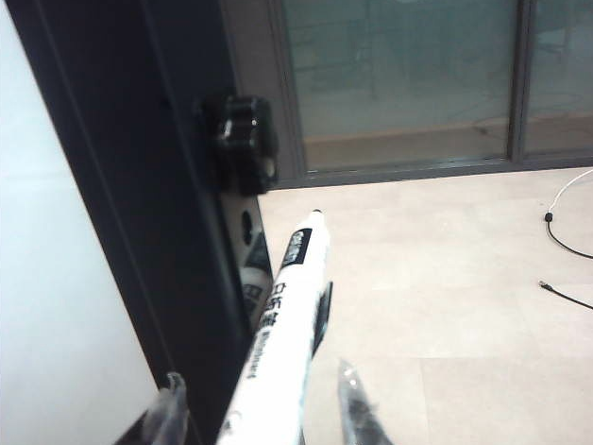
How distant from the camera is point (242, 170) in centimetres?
9.4

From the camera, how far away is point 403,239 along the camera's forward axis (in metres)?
1.720

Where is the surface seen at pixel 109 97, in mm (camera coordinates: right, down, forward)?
(-34, -23, 80)

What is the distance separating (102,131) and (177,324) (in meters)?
0.048

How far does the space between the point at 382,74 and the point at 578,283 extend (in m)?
1.170

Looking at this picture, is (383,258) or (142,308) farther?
(383,258)

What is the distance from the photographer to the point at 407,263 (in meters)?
1.580

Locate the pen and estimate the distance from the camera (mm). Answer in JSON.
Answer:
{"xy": [281, 317], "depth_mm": 114}

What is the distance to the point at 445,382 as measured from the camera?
43.39 inches

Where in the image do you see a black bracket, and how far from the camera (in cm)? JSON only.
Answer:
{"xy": [245, 134], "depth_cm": 9.2}

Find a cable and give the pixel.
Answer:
(563, 245)

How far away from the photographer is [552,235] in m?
1.632

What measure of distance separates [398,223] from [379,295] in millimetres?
495

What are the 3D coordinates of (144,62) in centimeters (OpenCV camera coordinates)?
(-2.7, -2.8, 7.6)

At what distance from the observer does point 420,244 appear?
1677 millimetres

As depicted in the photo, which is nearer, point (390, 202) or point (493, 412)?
point (493, 412)

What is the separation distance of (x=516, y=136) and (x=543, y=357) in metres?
1.239

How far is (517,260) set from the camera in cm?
151.5

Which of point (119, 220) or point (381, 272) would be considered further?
point (381, 272)

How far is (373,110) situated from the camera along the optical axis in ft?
6.704
